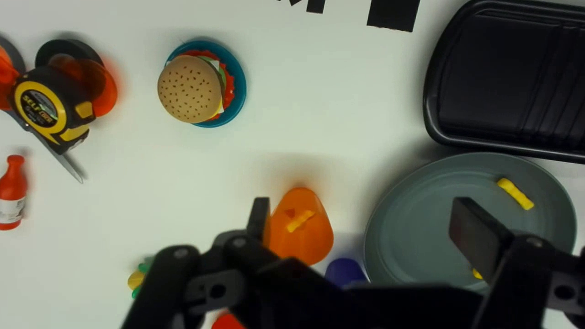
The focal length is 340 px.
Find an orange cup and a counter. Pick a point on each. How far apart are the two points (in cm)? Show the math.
Orange cup: pixel (305, 242), depth ≈ 37.6 cm
Counter: pixel (320, 114), depth ≈ 39.8 cm
Difference in the image plane ≈ 14.9 cm
Depth difference = 39.8 - 37.6 = 2.2 cm
Straight-line distance = √(difference in the image plane² + depth difference²) = √(14.9² + 2.2²) = 15.1 cm
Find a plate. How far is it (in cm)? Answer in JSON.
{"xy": [417, 237], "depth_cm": 44.7}
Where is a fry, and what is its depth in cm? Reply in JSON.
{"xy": [300, 221], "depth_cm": 37.7}
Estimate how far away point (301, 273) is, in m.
0.093
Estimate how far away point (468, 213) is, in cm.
14.3
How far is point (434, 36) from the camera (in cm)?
36.0
